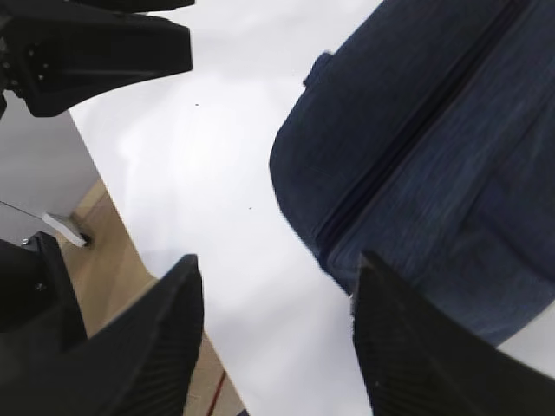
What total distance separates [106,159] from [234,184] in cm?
19.5

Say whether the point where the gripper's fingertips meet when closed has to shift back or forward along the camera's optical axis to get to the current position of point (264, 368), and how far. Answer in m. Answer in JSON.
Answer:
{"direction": "forward", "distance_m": 0.240}

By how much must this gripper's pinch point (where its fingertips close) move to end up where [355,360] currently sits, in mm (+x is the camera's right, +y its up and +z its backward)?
(60, -107, -214)

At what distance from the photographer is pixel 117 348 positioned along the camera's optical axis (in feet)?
0.24

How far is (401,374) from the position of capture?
0.08 m

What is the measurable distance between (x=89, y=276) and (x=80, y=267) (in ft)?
0.21

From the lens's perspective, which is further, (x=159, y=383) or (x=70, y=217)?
(x=70, y=217)

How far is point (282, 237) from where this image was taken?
1.316 ft

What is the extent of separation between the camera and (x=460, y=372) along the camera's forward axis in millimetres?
66

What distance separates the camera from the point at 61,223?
155.2 cm

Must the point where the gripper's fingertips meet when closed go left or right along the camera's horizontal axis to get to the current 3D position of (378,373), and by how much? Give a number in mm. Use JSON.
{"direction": "right", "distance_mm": 24}

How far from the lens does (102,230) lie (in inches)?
59.87

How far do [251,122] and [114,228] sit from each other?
1.19 metres

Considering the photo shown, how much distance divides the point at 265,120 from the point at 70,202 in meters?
1.42

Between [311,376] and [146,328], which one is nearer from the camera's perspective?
[146,328]

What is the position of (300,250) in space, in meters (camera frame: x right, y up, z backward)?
(0.019, -0.054, -0.388)

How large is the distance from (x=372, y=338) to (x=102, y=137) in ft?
1.73

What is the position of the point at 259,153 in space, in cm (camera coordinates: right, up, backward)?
(-2.1, 4.0, -44.5)

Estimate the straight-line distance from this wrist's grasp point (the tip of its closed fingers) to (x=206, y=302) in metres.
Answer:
0.30

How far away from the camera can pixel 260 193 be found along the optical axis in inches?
16.85

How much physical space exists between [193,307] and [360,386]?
0.26m

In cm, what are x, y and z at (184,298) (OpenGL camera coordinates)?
(-2.2, -2.5, -9.9)

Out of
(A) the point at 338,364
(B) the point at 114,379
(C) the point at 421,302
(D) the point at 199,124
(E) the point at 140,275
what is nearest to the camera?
(B) the point at 114,379

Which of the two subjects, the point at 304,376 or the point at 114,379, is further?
the point at 304,376

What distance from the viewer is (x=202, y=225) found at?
1.450 ft

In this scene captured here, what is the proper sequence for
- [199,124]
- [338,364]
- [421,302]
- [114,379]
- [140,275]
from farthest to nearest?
1. [140,275]
2. [199,124]
3. [338,364]
4. [421,302]
5. [114,379]

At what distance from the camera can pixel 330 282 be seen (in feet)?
1.20
